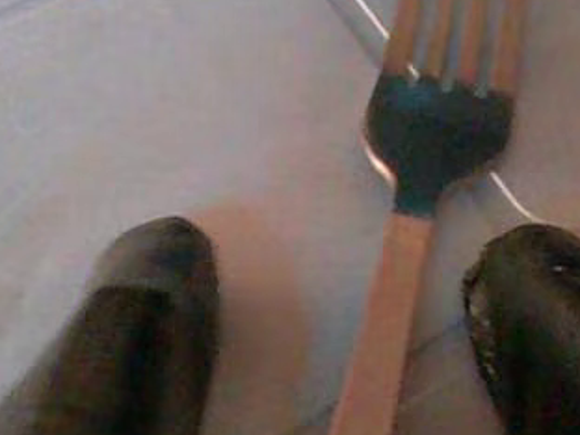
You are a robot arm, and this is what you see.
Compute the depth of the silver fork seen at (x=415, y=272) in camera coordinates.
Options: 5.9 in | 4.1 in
4.1 in
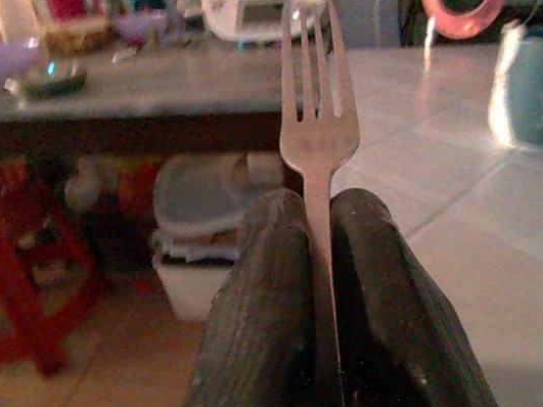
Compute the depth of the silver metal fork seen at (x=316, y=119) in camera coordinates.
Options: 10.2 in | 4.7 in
4.7 in
